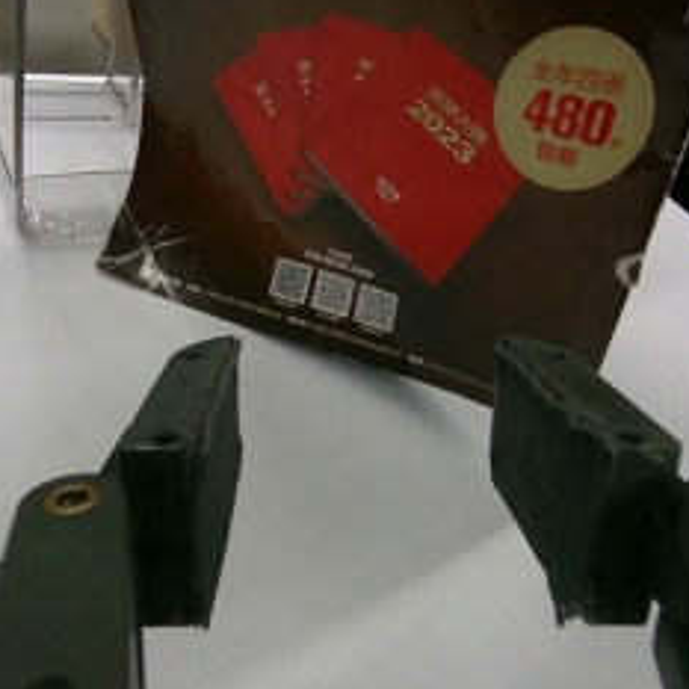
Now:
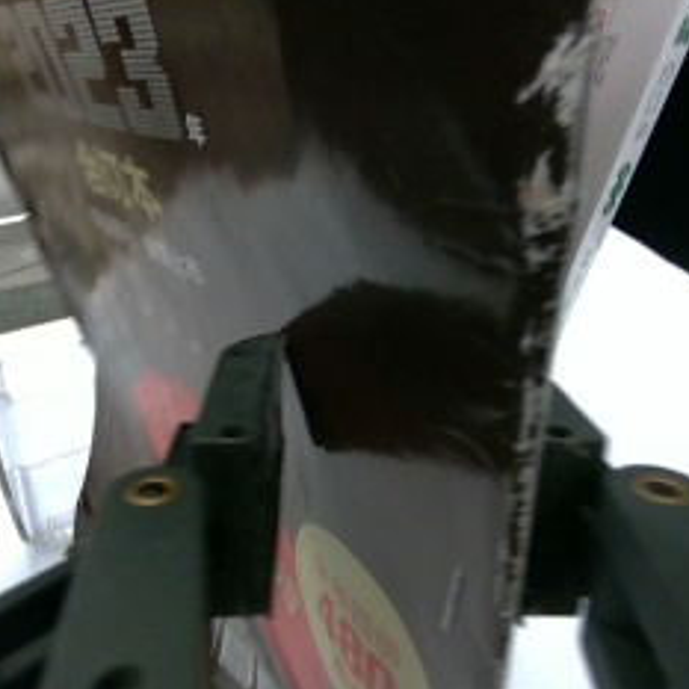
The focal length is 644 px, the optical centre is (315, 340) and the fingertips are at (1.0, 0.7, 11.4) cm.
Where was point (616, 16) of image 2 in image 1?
out of view
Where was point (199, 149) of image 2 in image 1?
out of view
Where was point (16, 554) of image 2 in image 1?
[4, 245]
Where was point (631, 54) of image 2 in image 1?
out of view
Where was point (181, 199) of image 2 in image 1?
out of view
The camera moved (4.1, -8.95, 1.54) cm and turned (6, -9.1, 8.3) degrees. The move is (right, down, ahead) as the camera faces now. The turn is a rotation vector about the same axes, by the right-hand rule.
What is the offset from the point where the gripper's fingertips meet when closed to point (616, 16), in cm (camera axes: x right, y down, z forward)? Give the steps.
Match in image 1: out of view, so can't triangulate
Depth ≈ 21.8 cm
Right of the camera ≈ 10.3 cm
Down from the camera ≈ -11.1 cm
From the fingertips = (right, down, depth) − fingertips = (10.3, -11.1, 21.8) − (1.0, 0.7, 11.4) = (9.3, -11.8, 10.4) cm
Between the fingers? no
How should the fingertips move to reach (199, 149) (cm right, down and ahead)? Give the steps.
Match in image 1: out of view, so can't triangulate
Depth ≈ 12.0 cm
Right of the camera = (x − centre x) × depth / focal length = (199 − 315) × 12.0 / 644 = -2.2 cm
Down from the camera = (y − centre y) × depth / focal length = (149 − 340) × 12.0 / 644 = -3.6 cm
From the fingertips = (right, down, depth) − fingertips = (-2.2, -3.6, 12.0) − (1.0, 0.7, 11.4) = (-3.2, -4.3, 0.6) cm
Between the fingers? no
